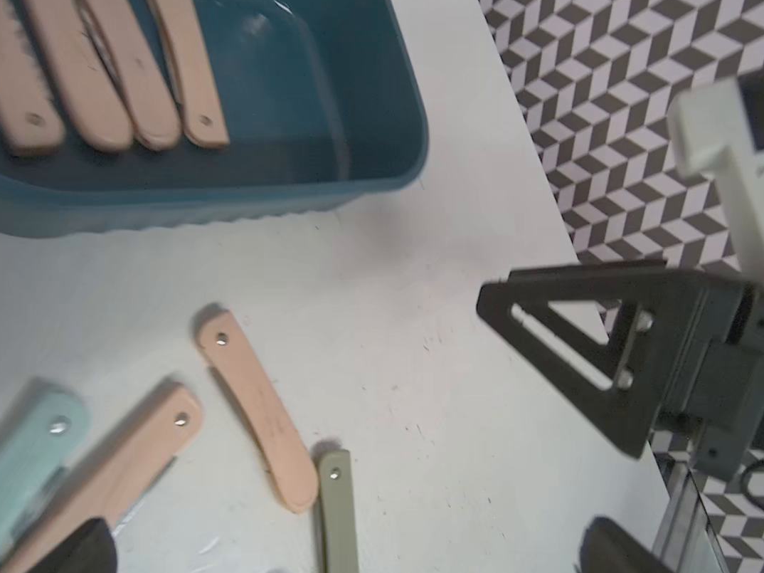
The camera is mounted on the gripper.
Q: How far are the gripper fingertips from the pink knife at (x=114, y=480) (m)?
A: I'd put it at 0.128 m.
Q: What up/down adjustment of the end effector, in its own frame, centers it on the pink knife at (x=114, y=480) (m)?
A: Go 0.069 m down.
